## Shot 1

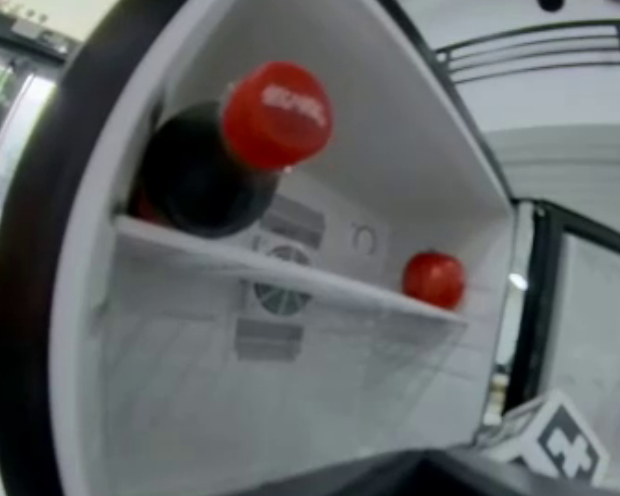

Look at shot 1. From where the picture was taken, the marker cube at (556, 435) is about 8.8cm away.
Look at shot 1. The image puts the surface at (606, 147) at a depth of 112.2cm.
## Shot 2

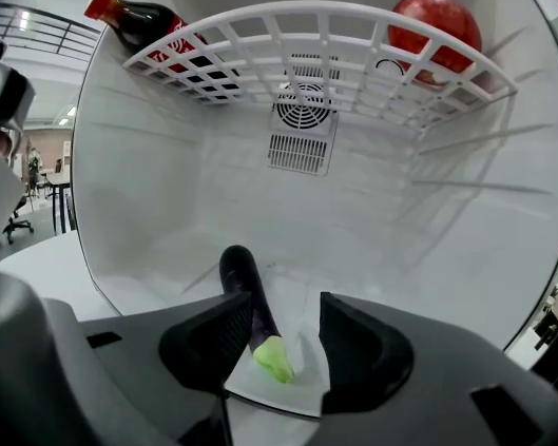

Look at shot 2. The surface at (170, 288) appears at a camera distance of 16.4cm.
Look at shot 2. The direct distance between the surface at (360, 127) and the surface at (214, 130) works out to 24.5cm.
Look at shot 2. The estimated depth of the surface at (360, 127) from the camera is 19.1cm.
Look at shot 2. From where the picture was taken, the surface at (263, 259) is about 26.6cm away.
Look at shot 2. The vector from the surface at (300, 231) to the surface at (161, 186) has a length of 22.8cm.
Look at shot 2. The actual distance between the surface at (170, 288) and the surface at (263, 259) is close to 14.5cm.
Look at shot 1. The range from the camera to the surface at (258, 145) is 7.9cm.
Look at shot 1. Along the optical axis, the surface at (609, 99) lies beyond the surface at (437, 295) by 73.7cm.
